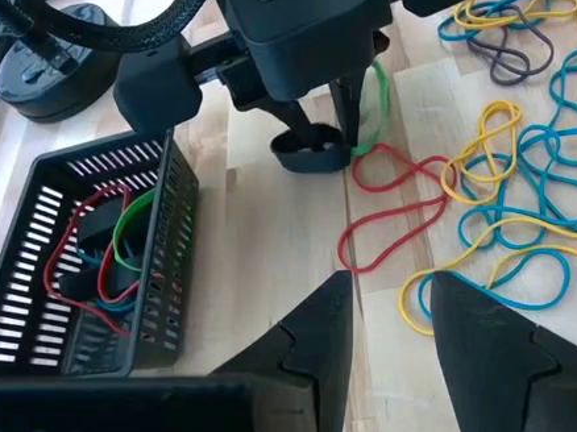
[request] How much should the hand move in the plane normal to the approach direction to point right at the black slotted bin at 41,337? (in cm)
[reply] 20.5 cm left; 10.6 cm down
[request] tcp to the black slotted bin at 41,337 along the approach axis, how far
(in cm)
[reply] 12.3 cm
